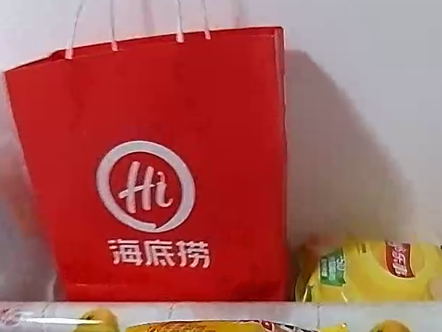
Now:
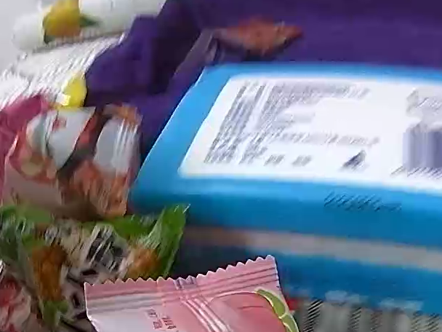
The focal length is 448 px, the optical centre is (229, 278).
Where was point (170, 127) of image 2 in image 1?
out of view
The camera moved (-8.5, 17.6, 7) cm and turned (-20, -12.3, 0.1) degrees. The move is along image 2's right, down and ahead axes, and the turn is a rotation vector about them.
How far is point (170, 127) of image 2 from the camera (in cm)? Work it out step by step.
Same point in image 1: out of view, so can't triangulate
Depth by eye ≈ 17.0 cm
